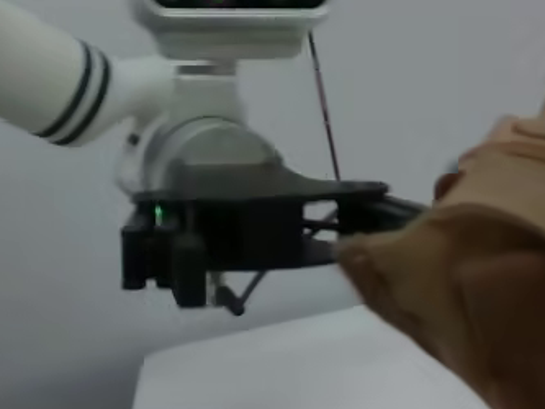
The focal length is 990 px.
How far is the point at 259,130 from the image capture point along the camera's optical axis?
821 millimetres

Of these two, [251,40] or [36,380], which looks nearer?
[251,40]

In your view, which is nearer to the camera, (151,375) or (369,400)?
(369,400)

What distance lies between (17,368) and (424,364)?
0.345 metres

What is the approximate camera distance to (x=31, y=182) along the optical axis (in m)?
0.806

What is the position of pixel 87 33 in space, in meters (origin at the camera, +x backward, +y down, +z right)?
(-0.796, -0.139, -0.150)

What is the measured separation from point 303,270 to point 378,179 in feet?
0.330

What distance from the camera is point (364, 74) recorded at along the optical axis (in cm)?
81.8

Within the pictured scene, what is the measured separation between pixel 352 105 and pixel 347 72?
0.028m

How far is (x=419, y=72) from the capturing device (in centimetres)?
82.0

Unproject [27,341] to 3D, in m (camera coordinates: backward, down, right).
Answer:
(-0.826, 0.112, -0.203)

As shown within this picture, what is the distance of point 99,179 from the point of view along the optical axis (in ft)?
2.659

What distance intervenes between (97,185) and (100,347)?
5.35 inches

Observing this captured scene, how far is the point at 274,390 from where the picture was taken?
0.698m

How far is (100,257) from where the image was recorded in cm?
82.1

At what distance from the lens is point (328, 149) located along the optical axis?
828mm

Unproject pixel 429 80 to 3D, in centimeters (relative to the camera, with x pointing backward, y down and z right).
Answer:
(-82.1, -10.3, 13.1)

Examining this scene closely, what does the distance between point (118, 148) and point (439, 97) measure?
0.269m

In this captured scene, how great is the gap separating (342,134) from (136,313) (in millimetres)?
228

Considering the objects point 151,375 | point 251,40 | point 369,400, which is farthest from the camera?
point 151,375

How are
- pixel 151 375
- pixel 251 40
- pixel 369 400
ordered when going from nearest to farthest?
pixel 251 40 < pixel 369 400 < pixel 151 375

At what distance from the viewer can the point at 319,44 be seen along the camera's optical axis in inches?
31.93
